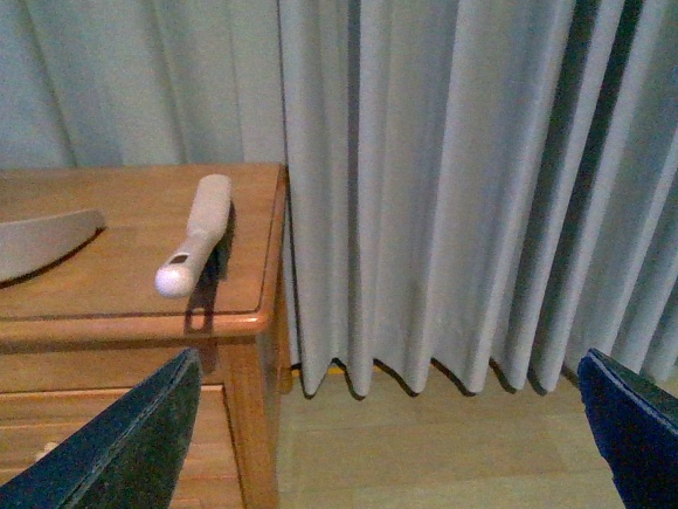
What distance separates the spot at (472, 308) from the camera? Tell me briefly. The spot at (472, 308) is at a depth of 36.5 inches.
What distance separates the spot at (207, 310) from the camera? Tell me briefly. The spot at (207, 310) is at a depth of 16.4 inches.
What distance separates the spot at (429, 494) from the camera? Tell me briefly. The spot at (429, 494) is at a depth of 31.4 inches.
